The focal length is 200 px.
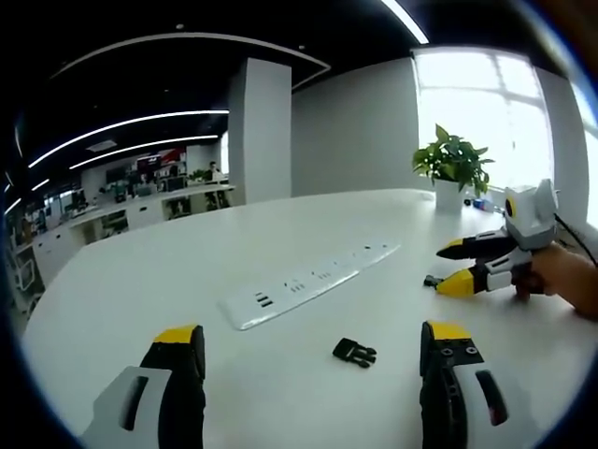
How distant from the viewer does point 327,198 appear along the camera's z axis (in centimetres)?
84.9

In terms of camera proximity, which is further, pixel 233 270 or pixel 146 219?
pixel 146 219

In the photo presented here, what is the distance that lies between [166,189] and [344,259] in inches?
159.54

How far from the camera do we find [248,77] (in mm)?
1808

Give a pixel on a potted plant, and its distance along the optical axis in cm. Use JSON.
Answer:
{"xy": [453, 165], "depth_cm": 55.6}

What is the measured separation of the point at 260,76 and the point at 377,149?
180.5cm

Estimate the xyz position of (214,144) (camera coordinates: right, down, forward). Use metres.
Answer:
(-2.874, -2.772, 5.125)

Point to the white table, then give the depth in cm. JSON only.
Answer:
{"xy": [140, 280], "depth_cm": 22.3}

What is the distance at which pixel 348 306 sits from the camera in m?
0.198

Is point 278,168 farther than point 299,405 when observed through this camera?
Yes

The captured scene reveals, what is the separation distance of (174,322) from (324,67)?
3.337m

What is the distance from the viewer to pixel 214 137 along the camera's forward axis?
4.831 meters

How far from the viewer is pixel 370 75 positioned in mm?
1907

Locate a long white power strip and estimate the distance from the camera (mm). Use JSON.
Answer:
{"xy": [307, 283], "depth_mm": 242}

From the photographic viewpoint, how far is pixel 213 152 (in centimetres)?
495.8

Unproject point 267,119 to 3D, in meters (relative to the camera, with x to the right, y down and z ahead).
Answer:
(-0.520, -1.484, 2.193)

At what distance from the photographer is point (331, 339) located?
0.510ft

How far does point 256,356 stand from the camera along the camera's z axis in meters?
0.136

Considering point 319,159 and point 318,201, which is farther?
point 319,159

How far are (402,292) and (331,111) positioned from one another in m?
3.058
